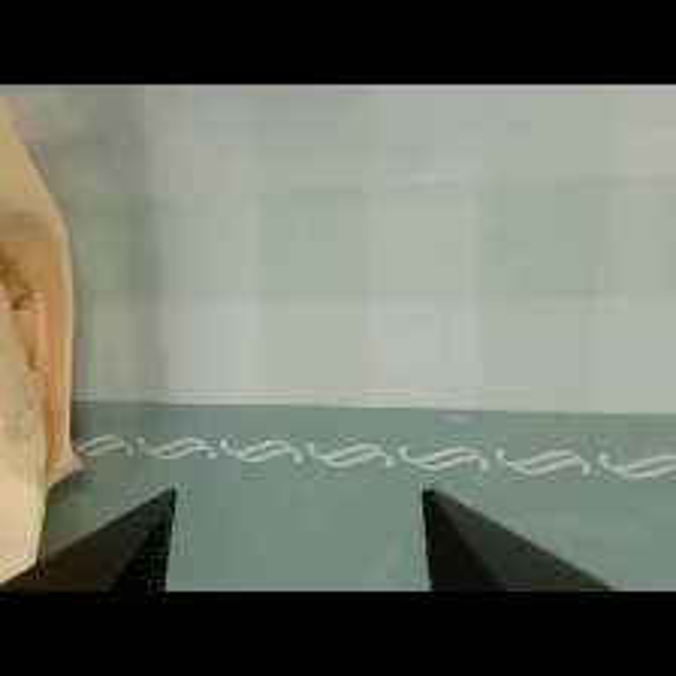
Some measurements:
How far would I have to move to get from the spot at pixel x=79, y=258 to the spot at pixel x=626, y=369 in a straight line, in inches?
8.3 in
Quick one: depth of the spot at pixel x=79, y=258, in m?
0.277 m
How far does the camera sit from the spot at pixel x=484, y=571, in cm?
15.2 cm
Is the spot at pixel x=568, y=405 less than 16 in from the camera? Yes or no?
yes
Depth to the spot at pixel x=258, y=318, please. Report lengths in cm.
26.7 cm
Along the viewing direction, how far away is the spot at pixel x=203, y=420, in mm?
280 mm
